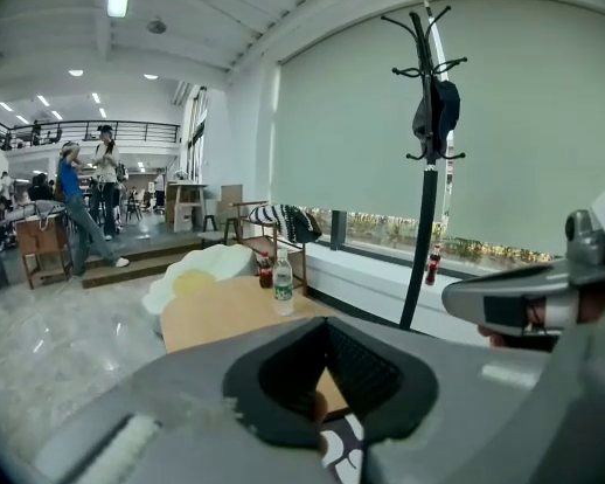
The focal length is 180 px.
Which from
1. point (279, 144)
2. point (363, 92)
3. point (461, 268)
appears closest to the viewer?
point (461, 268)

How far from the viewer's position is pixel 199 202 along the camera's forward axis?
2.591 meters

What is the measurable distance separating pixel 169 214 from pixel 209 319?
364.8 centimetres

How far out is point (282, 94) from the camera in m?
1.594

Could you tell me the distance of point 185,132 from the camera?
478.6 centimetres

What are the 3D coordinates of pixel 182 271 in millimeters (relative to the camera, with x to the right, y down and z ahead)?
(-1005, 262, 1353)

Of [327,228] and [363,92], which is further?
[327,228]

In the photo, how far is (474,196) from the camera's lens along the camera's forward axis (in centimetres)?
70.0

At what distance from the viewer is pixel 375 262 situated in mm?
1253

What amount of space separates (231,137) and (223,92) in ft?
3.456

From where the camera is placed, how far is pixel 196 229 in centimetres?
269.2

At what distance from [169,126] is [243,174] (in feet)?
19.598

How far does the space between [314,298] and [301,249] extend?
1.579ft

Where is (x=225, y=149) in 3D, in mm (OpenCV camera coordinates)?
(-1153, -1342, 2308)

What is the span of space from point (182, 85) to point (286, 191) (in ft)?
20.123

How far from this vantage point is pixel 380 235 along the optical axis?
4.320ft

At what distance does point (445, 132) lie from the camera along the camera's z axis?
0.402 meters

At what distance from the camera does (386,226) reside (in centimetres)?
126.7

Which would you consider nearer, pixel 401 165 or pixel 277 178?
pixel 401 165

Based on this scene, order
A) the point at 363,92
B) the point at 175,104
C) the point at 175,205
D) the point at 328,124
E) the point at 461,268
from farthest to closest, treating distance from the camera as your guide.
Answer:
the point at 175,104 → the point at 175,205 → the point at 328,124 → the point at 363,92 → the point at 461,268

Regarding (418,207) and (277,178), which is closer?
(418,207)

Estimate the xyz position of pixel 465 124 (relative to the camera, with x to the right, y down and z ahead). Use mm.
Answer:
(923, -662, 629)

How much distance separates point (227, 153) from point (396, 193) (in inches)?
91.98
